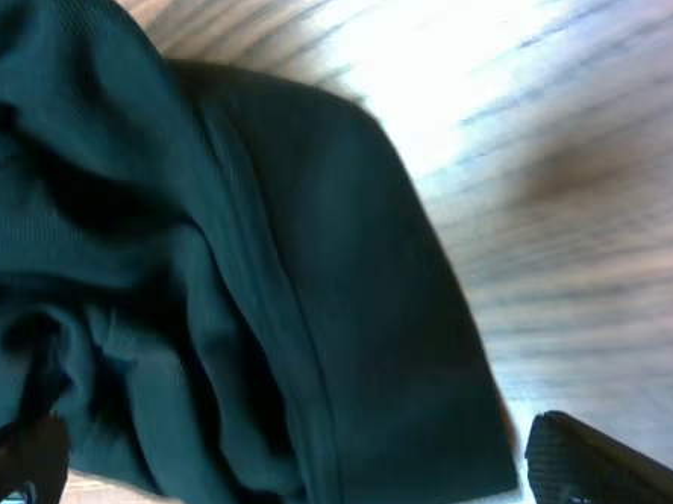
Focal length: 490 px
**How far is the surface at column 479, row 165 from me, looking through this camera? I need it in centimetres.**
14.5 cm, roughly.

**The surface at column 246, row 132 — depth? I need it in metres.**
Estimated at 0.145 m.

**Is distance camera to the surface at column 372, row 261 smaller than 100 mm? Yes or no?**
No.

